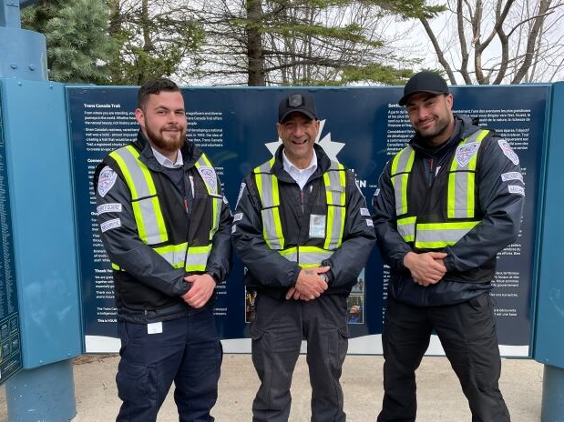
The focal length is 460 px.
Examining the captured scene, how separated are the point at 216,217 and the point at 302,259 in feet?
1.81

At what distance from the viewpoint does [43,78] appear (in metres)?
3.15

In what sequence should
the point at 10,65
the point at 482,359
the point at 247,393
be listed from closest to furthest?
the point at 482,359 → the point at 10,65 → the point at 247,393

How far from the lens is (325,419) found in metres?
2.69

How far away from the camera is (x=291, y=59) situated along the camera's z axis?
11.1m

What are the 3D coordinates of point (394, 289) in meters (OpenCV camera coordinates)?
(0.67, 0.47, 2.73)

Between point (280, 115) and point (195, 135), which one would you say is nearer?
point (280, 115)

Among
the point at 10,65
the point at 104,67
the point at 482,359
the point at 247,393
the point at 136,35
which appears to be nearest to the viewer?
the point at 482,359

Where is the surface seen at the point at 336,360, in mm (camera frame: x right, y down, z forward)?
(313, 855, 2625)

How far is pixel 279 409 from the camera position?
103 inches

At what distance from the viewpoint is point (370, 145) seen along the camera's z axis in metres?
3.30

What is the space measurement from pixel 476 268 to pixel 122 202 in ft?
6.25

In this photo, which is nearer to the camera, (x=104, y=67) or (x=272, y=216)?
(x=272, y=216)

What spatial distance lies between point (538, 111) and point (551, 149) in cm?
31

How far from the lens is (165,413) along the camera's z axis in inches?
140

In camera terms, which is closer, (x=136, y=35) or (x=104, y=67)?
(x=104, y=67)

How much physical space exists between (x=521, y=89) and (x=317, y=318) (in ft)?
6.83

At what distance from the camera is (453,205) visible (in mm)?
2464

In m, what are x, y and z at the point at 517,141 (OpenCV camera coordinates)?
(1.63, -0.48, 3.12)

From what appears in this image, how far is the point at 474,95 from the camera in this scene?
315 centimetres

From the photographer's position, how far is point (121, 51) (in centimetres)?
855

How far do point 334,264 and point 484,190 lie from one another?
89cm

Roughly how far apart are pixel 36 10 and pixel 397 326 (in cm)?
669
